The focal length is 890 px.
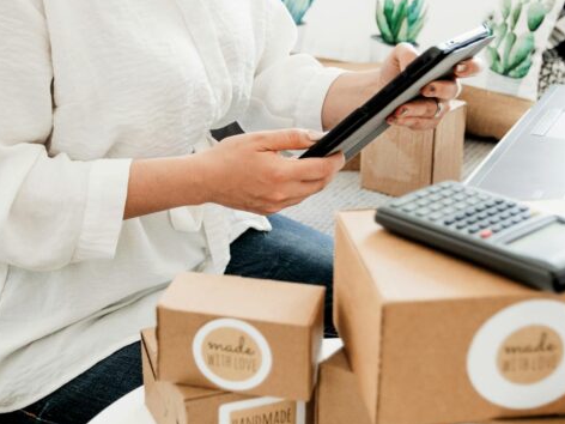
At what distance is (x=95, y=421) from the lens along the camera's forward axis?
0.77 meters

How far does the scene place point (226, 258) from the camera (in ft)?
3.53

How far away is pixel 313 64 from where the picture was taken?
120 cm

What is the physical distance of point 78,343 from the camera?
0.93 m

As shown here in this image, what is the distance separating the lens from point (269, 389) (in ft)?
2.16

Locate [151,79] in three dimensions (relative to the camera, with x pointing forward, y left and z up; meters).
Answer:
(0.90, 0.13, 0.14)

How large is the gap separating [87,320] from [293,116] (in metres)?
0.40

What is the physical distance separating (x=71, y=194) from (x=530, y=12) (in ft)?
3.62

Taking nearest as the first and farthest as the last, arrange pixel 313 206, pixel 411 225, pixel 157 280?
1. pixel 411 225
2. pixel 157 280
3. pixel 313 206

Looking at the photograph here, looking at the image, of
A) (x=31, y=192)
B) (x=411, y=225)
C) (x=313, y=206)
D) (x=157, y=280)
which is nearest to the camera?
(x=411, y=225)

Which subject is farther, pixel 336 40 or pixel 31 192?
pixel 336 40

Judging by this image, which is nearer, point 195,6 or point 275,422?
point 275,422

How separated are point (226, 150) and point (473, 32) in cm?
27

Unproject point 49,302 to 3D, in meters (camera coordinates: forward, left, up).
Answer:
(0.93, 0.25, -0.10)

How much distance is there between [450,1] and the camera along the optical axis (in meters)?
1.66

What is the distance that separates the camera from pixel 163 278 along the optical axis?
100 centimetres

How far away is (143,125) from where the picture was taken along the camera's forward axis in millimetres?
916

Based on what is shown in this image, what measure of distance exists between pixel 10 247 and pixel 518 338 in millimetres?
491

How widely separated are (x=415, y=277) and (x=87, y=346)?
0.47 meters

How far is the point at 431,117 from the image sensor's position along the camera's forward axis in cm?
104

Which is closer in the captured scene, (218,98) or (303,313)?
(303,313)

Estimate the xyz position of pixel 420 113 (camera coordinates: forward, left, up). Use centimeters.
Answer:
(103, -16, 11)

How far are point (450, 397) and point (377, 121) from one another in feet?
1.07
